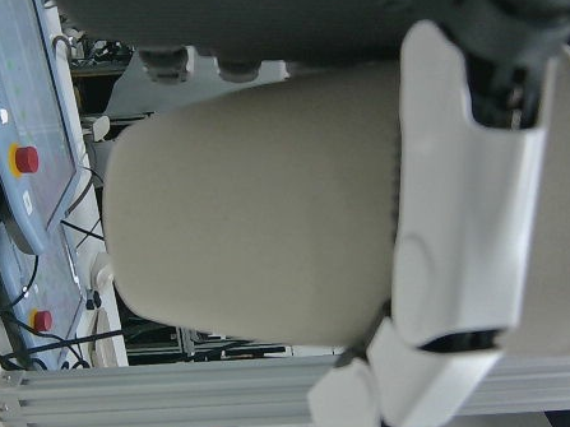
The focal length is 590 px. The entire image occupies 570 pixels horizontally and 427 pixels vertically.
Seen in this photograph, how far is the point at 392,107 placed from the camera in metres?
0.108

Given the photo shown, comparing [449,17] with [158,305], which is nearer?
[449,17]

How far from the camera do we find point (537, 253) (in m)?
0.103

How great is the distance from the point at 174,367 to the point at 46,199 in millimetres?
251

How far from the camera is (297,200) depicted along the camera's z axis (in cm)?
10.9

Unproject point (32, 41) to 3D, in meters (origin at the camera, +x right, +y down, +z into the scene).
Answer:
(-0.285, -0.195, 0.647)

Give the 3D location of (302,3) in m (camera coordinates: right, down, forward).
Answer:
(0.003, -0.031, 0.087)

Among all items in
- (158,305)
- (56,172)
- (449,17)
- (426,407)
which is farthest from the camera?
(56,172)

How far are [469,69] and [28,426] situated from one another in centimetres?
60.4

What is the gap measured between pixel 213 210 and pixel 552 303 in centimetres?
6.3

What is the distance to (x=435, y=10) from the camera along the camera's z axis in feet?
0.254

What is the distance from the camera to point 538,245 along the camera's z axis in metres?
0.103

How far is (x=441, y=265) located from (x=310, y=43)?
0.144 ft

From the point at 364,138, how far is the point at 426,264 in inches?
1.16

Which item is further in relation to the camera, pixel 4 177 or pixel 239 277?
pixel 4 177

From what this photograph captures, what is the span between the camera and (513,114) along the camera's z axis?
78mm

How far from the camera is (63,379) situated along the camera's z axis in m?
0.555

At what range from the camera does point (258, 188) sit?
4.39 inches

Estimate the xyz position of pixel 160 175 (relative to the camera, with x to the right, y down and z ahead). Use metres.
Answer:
(-0.026, -0.008, 0.120)

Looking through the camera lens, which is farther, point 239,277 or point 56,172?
point 56,172

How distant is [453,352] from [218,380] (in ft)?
1.642

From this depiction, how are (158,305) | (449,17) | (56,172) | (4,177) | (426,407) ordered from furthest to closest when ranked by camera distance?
(56,172) > (4,177) > (158,305) > (426,407) > (449,17)

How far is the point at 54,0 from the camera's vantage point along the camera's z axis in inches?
3.29
